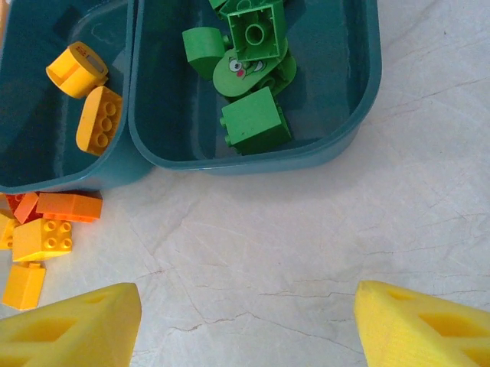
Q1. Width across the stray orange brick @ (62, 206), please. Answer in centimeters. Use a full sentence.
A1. The real-world width of the stray orange brick @ (62, 206) is close to 2.4cm.

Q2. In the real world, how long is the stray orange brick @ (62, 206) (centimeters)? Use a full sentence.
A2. Measured end to end, the stray orange brick @ (62, 206) is approximately 5.7cm.

